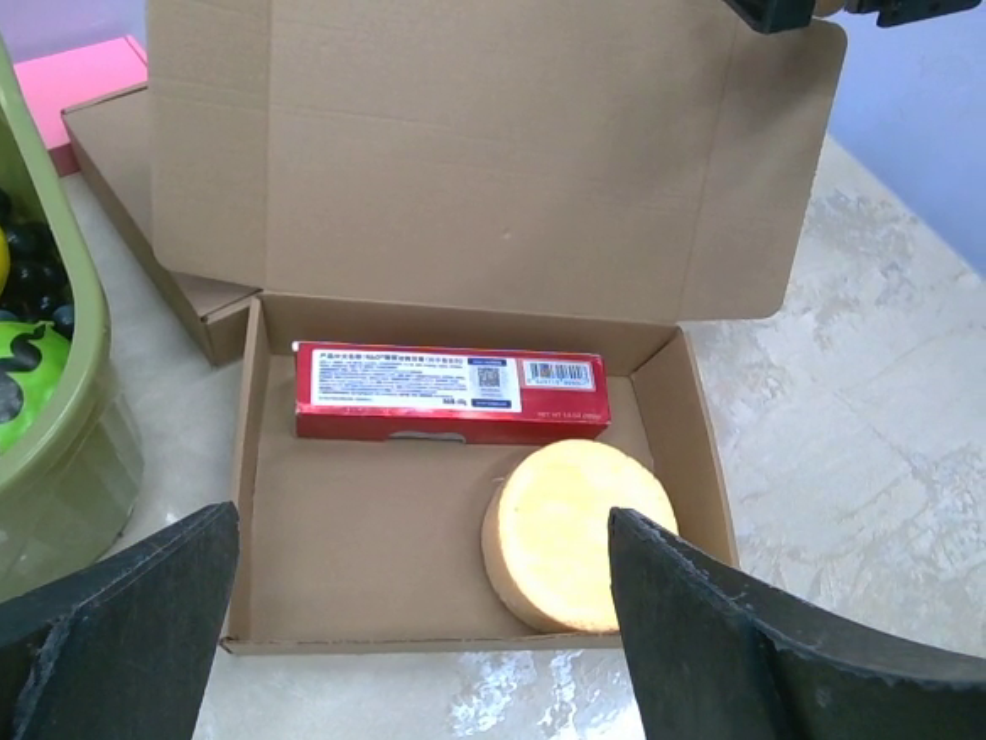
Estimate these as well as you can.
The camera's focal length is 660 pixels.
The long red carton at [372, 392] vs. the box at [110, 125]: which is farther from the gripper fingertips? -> box
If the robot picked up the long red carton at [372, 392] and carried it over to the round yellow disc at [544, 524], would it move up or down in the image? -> down
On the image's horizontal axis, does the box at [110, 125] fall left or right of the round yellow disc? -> left
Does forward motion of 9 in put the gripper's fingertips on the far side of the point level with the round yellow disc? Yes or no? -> yes
